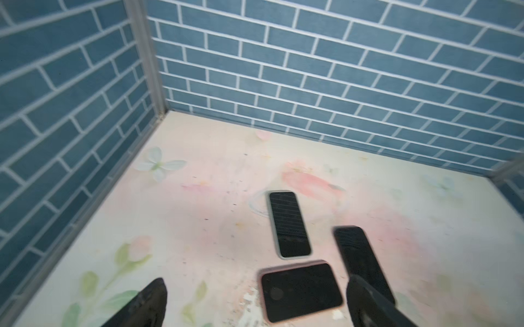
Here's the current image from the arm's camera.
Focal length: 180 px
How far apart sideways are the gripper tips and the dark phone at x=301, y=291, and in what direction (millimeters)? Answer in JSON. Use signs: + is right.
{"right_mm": 84}
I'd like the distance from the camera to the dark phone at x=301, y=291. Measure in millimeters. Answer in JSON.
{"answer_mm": 323}
